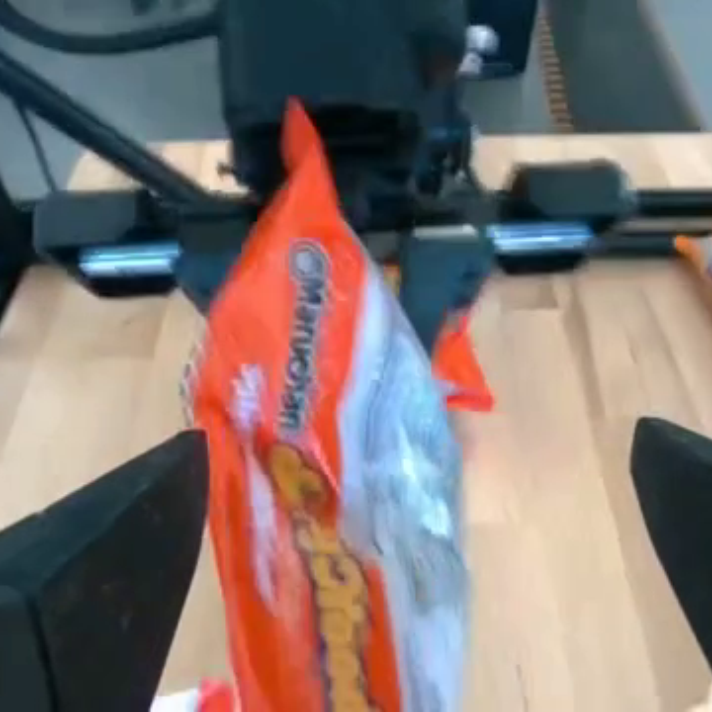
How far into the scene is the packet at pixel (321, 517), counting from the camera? Roughly 11.7 centimetres.
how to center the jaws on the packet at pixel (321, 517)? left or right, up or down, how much Left 1.6 centimetres, down 1.3 centimetres.
